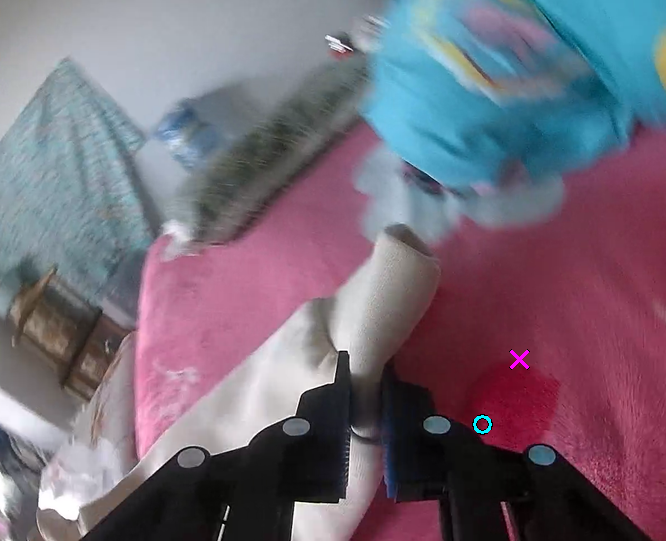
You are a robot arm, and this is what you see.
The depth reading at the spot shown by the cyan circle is 127 mm.
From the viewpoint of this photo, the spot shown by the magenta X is 136 mm away.
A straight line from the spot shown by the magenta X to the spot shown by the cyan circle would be 35 mm long.
